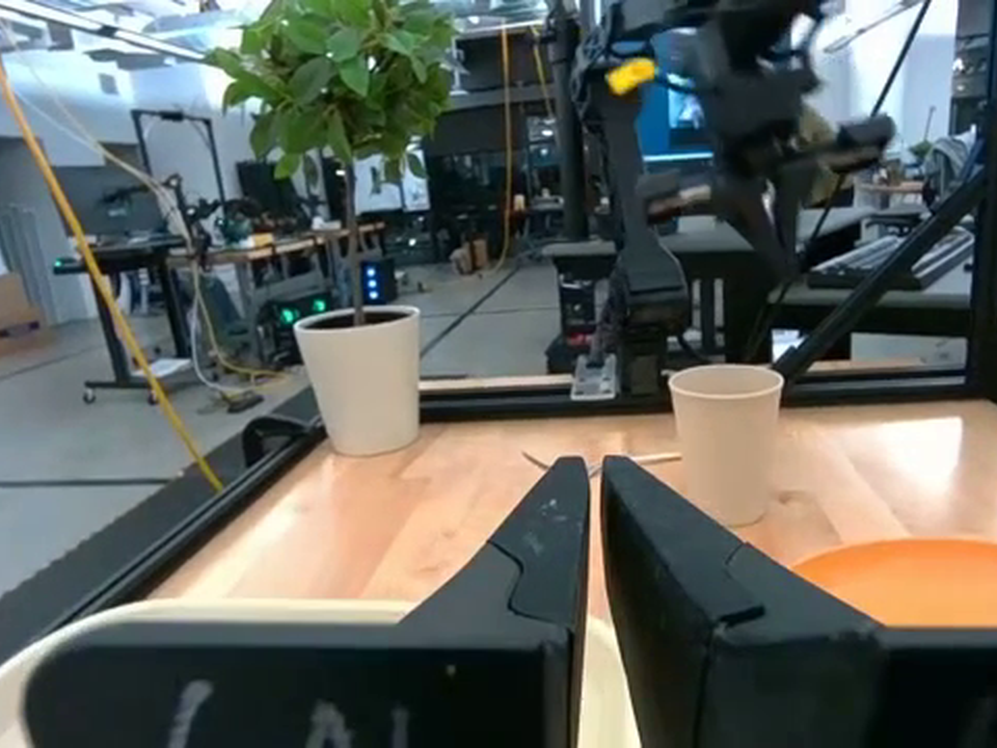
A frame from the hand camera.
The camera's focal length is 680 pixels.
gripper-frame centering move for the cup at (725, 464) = right by 5.5 inches; down by 7.0 inches
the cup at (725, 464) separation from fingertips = 16.7 inches
